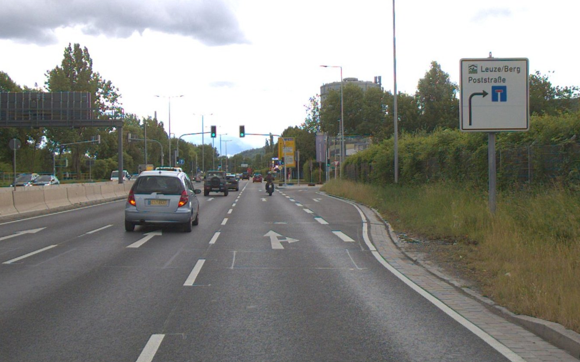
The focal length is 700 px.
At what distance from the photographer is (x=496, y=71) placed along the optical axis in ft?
57.8

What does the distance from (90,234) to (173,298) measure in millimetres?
9696

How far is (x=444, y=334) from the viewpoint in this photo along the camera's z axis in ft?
22.5

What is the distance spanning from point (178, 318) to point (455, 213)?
14.0 meters

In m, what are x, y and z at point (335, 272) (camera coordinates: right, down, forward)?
(0.72, 1.39, 11.22)

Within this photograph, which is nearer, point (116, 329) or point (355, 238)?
point (116, 329)

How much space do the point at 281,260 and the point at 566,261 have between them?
4839 millimetres

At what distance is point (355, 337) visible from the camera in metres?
6.65

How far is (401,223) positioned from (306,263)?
11367 mm

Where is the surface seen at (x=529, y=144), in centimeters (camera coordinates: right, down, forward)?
(753, -109, 2202)

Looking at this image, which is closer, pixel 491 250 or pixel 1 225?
pixel 491 250

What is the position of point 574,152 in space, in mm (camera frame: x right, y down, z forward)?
(7184, -687, 17702)

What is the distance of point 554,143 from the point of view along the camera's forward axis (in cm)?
1979

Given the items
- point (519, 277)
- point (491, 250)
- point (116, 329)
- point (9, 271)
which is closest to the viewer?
point (116, 329)

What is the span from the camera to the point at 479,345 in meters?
6.37

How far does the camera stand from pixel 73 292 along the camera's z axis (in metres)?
9.11

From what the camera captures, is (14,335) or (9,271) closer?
(14,335)

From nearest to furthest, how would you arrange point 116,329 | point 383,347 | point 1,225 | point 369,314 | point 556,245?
point 383,347 < point 116,329 < point 369,314 < point 556,245 < point 1,225

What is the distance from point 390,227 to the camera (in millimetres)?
21329

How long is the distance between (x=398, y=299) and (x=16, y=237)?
36.4 ft

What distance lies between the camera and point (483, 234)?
618 inches

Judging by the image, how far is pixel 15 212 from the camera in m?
23.6

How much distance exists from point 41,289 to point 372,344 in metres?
5.05
